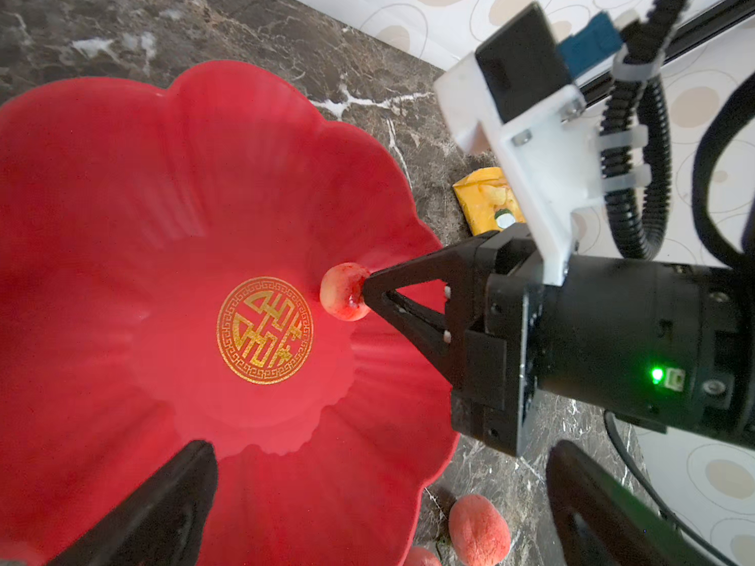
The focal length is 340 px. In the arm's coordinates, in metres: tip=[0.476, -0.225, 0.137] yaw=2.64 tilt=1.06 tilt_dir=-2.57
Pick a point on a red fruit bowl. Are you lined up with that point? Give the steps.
Red fruit bowl: pixel (126, 327)
Spot straight below the gripper: (233, 441)
Offset right in the image ≈ -0.058 m
Offset up in the image ≈ 0.048 m
Image right, in the arm's axes = (cos(yaw), sin(yaw)) = (cos(2.64), sin(2.64)) = (-0.877, 0.481)
Image up, in the arm's axes = (-sin(yaw), cos(yaw)) = (-0.481, -0.877)
Move = offset right × image right + offset up × image up = -0.058 × (-0.877, 0.481) + 0.048 × (-0.481, -0.877) = (0.028, -0.070) m
Target = tip + move = (0.476, -0.225) + (0.028, -0.070) = (0.504, -0.295) m
Distance to move = √(0.028² + (-0.070)²) = 0.075 m
Lined up (within 0.02 m)? 0.075 ≥ 0.02, so no
